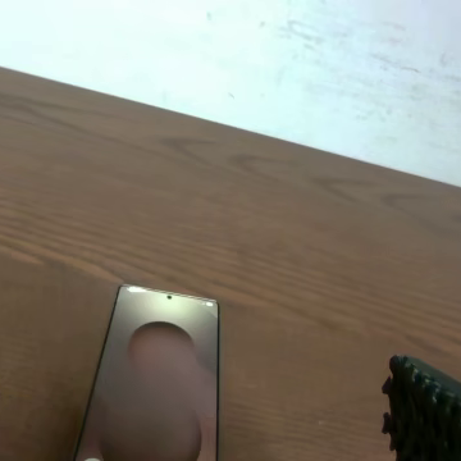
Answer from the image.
Depth to the phone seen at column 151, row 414, please. (in mm) No need to be exact. 249
Find how much the phone is above or below the end effector axis, per the wrist camera. (in mm) No need to be exact. Use signs: + is up. -136
Is the phone located on the left relative to the gripper in this image? Answer yes or no. Yes
